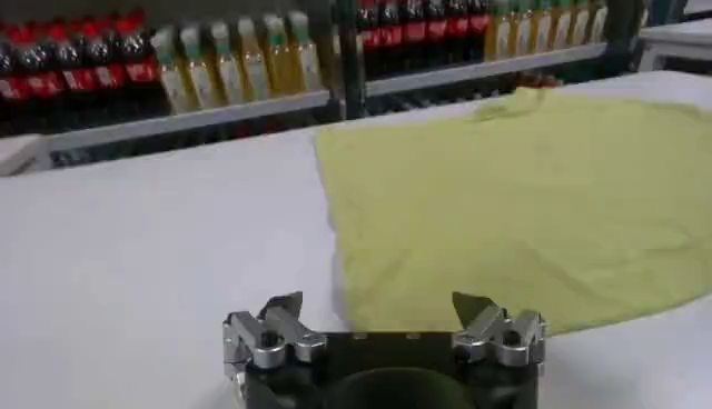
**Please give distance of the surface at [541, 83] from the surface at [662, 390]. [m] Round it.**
Around 1.38 m, point to point.

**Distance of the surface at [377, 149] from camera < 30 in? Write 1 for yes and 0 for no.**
1

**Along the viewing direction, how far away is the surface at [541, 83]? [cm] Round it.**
The surface at [541, 83] sits about 134 cm away.

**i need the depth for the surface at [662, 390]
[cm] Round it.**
Depth: 19 cm.

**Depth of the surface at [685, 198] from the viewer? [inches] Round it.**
It's 14 in away.

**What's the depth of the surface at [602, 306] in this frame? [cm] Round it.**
Around 24 cm.

